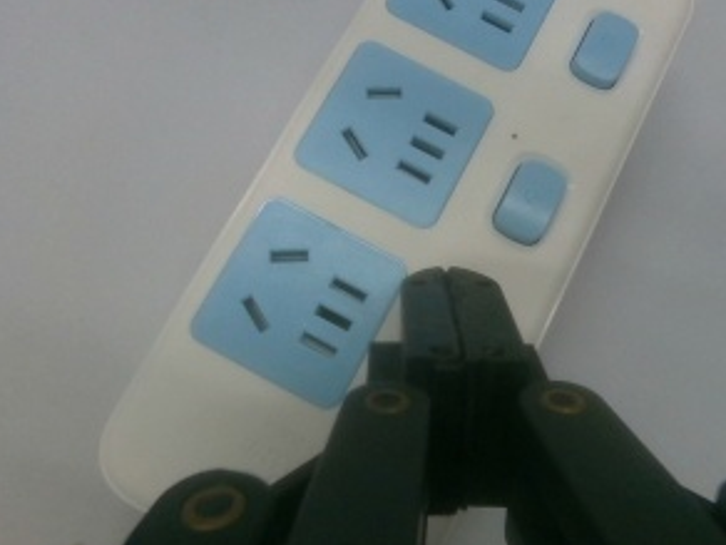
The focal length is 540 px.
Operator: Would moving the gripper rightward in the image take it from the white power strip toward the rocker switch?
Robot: yes
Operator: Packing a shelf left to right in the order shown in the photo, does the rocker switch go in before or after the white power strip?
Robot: after
